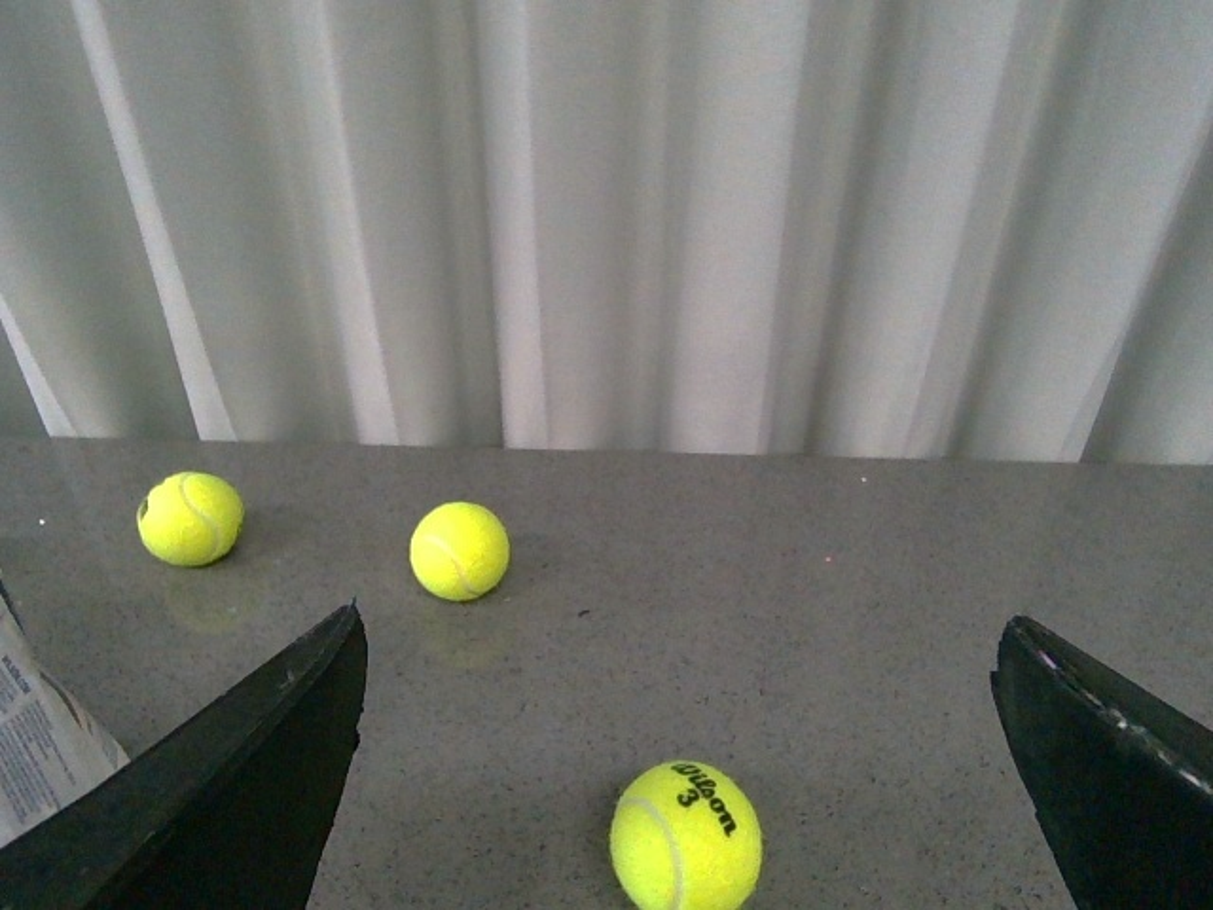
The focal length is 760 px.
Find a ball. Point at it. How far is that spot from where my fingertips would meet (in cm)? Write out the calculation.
Where the fingertips would meet: at (666, 633), depth ≈ 10.0 cm
Ball: at (687, 835), depth ≈ 32.0 cm
Ahead = object depth − fingertip depth = 32.0 − 10.0 = 22.0 cm
Right of the fingertips ≈ 2.6 cm
Down from the fingertips ≈ 13.5 cm
Straight-line distance = √(ahead² + right² + down²) = √(22.0² + 2.6² + 13.5²) = 25.9 cm
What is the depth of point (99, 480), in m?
0.651
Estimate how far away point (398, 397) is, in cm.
68.7
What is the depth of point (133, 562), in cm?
55.7
